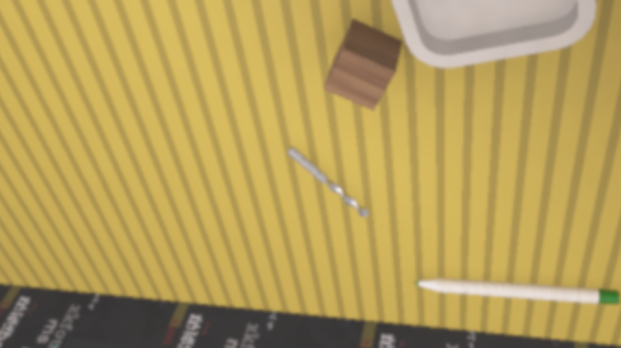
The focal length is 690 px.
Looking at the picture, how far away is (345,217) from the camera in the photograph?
0.429 metres

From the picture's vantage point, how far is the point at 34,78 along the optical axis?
1.322ft

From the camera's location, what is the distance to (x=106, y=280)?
1.779ft

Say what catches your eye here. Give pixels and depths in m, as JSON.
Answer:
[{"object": "block", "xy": [364, 65], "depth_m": 0.311}, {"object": "pen", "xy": [523, 291], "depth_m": 0.430}]

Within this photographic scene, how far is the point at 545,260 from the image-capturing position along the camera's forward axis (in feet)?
1.365

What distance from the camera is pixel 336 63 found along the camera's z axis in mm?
314

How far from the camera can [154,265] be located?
513 millimetres

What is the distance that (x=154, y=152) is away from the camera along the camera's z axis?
42.5 cm
